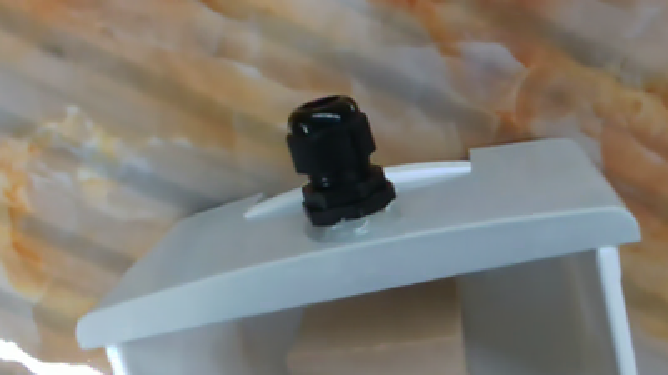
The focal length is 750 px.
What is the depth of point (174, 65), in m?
0.291
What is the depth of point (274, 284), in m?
0.217
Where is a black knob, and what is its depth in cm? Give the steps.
Location: (348, 192)
Endpoints: (317, 101), (355, 217)
Size in the image = √((355 - 317)² + (217 - 101)²) = 122 px
Actual size ≈ 3.5 cm
Depth = focal length · actual size / size in the image = 750 · 3.5 / 122 = 21.5 cm
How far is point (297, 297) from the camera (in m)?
0.218
